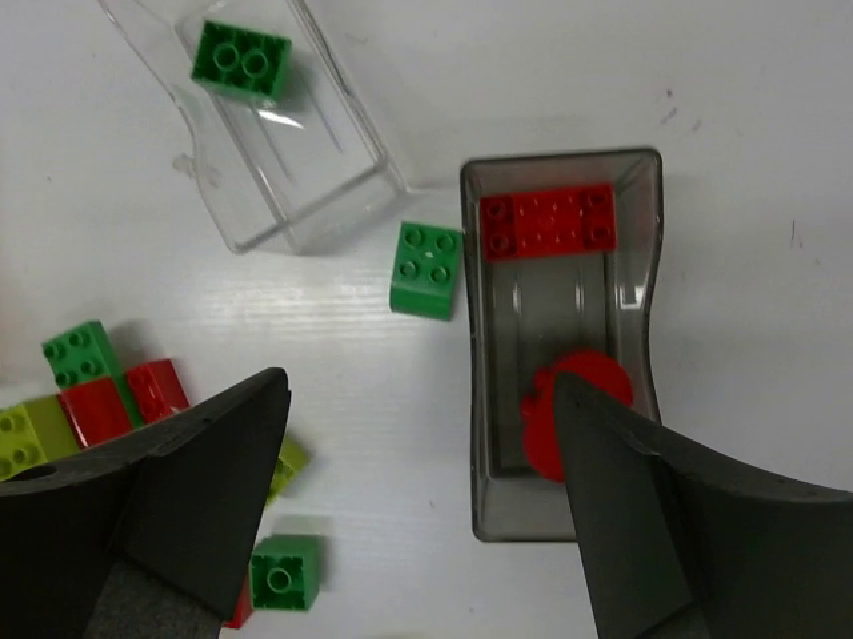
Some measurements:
- With respect to the image's vertical axis, is the yellow-green brick at [36, 435] displaced down or up from the green brick at [424, 276]?
- Down
- In the wrist camera image, does the yellow-green brick at [36, 435] need to be moved right or left to be at the green brick at [424, 276]?
- Right
